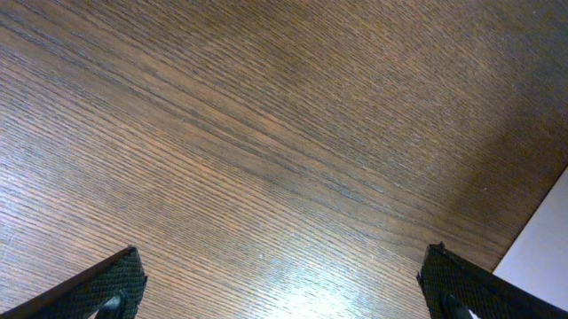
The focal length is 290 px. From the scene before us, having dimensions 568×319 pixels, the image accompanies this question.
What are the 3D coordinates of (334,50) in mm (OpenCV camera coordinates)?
(25, -56, 145)

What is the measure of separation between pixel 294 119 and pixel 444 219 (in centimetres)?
11.2

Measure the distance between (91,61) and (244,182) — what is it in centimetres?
8.9

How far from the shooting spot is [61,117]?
0.130m

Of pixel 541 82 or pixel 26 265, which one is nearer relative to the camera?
pixel 26 265

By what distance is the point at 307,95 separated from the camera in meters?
0.147

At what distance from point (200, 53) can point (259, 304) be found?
0.455ft

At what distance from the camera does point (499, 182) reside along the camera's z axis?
17.6 cm

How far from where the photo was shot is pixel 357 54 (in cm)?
14.7

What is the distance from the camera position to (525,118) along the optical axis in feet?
0.560

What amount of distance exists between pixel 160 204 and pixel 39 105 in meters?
0.069

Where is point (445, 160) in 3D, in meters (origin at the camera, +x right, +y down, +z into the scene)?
(0.093, 0.000, 0.167)

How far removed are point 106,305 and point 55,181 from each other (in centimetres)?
8.8

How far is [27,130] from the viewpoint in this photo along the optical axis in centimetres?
12.9

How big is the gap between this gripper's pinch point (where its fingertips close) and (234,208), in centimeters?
6.3

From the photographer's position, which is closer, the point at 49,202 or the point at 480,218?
the point at 49,202

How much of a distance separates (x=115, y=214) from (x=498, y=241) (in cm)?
22.8

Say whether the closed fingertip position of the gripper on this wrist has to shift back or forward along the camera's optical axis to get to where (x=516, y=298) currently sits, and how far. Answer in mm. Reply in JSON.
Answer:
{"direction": "back", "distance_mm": 34}

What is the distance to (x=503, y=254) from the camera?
0.614 feet

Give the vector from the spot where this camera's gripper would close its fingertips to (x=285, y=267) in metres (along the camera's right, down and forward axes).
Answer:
(0.001, 0.027, 0.068)

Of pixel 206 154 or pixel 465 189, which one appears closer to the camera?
pixel 206 154

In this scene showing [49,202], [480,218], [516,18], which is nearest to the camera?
[49,202]

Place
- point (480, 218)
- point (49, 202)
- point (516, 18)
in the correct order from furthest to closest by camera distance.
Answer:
1. point (480, 218)
2. point (516, 18)
3. point (49, 202)

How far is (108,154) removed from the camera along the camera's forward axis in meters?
0.136

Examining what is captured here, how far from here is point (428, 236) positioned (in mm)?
175

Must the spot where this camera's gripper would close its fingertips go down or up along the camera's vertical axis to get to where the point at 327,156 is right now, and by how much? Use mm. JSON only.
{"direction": "up", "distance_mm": 36}

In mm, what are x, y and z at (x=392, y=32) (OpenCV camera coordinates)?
(56, -66, 148)
